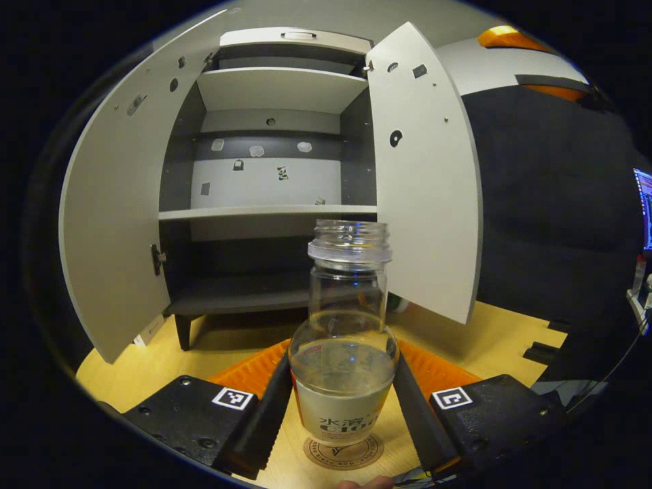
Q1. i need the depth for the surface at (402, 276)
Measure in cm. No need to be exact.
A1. 38 centimeters

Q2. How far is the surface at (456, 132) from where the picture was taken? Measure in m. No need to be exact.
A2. 0.22 meters

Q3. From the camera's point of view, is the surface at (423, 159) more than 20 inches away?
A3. no

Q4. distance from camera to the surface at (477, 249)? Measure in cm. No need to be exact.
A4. 22 centimeters

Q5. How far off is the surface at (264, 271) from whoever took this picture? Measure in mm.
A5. 629 millimeters

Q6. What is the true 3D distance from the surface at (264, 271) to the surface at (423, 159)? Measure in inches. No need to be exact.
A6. 21 inches

